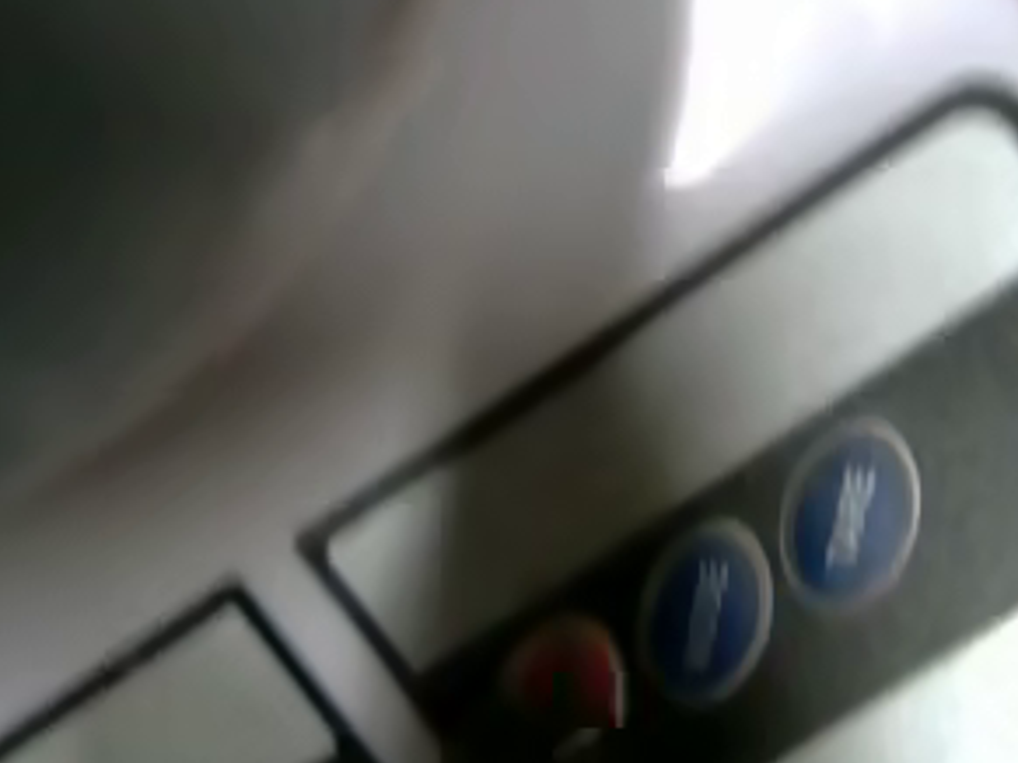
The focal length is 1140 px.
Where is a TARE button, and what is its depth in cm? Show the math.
Location: (851, 495)
Opposite edges: (850, 428), (850, 607)
Apparent size = 607 - 428 = 179 px
True size ≈ 1.5 cm
Depth = focal length × true size / apparent size = 1140 × 1.5 / 179 = 9.6 cm
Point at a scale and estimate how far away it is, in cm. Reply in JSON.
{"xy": [743, 365], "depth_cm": 9.2}
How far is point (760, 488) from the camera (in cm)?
9.3
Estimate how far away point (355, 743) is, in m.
0.097
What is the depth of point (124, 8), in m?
0.100
